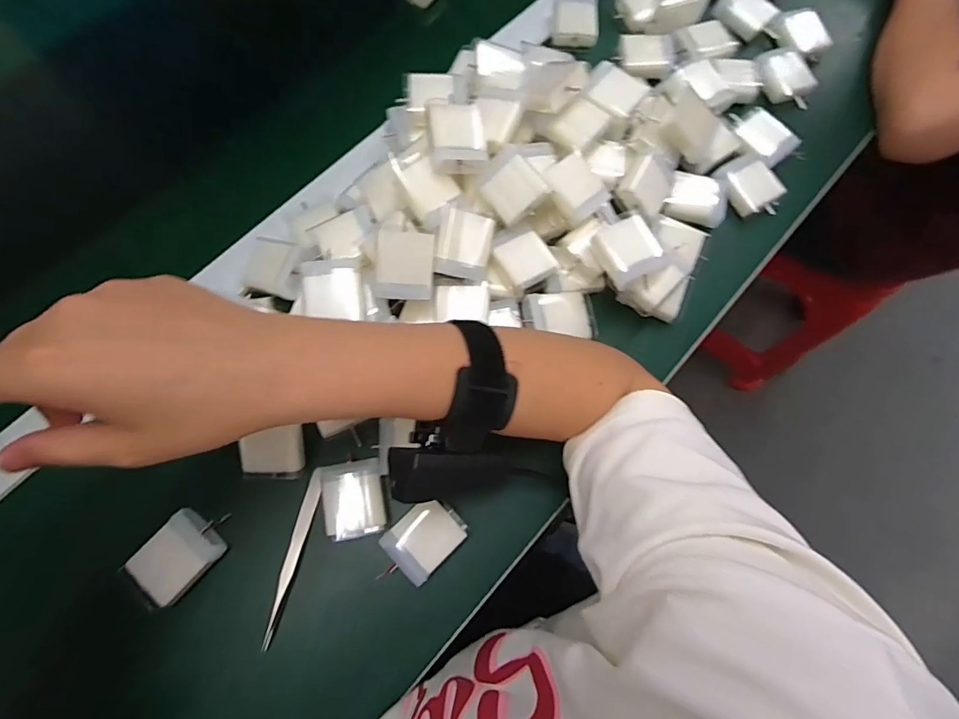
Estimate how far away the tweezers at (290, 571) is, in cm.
32.1
